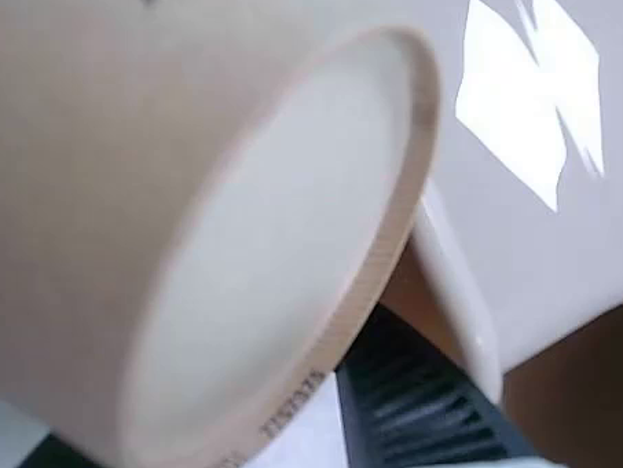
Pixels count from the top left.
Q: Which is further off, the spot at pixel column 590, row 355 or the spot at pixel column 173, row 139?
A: The spot at pixel column 590, row 355.
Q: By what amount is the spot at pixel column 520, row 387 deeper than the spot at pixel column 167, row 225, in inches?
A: 4.5 inches.
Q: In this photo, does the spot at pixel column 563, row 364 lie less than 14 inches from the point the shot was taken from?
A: Yes.
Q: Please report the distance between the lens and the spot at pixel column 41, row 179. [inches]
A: 2.3 inches.
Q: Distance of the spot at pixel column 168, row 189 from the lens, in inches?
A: 2.2 inches.
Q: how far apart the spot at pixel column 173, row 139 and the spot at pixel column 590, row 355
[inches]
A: 6.2 inches.
